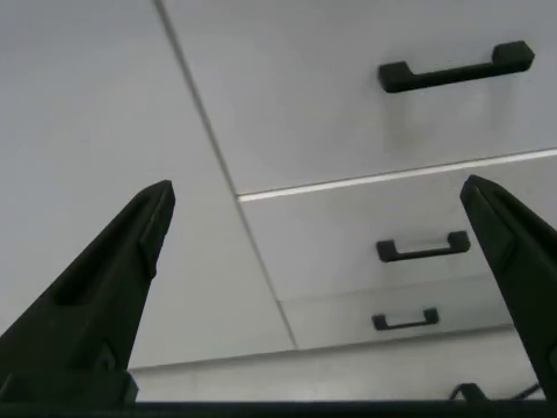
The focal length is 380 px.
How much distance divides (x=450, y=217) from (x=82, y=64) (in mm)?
366

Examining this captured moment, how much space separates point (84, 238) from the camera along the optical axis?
40.0 cm

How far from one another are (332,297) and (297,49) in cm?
36.1

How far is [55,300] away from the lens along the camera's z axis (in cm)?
8.1

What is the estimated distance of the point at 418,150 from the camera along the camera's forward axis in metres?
0.33

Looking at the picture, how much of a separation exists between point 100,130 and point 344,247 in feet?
0.91

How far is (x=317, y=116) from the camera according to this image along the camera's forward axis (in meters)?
0.30

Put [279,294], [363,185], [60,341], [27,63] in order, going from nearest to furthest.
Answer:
[60,341] → [27,63] → [363,185] → [279,294]

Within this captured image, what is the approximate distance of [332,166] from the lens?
343mm

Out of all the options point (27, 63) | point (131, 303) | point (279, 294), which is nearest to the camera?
point (131, 303)

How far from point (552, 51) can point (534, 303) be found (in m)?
0.26

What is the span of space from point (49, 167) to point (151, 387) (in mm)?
593

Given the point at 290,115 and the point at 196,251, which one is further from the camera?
the point at 196,251

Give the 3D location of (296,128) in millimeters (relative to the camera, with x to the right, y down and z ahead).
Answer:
(14, -65, 309)

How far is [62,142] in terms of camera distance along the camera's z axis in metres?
0.31

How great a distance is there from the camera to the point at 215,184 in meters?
0.35

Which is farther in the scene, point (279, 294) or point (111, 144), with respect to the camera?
point (279, 294)

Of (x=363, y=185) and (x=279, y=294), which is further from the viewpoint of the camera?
(x=279, y=294)

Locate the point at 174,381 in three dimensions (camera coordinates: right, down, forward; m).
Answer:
(-0.211, 0.349, 0.763)

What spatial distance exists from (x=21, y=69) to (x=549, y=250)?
31.2cm

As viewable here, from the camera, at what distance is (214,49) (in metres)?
0.26

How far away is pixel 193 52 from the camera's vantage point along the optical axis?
0.847 feet

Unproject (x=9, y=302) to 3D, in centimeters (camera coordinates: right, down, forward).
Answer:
(-34.3, 12.0, 48.9)
